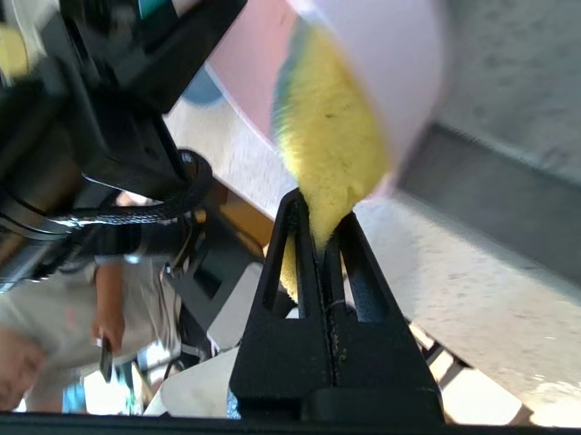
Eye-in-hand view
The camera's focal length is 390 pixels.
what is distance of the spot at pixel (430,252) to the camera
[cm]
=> 34 cm
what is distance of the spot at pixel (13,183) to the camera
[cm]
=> 16 cm
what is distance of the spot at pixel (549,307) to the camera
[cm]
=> 28 cm
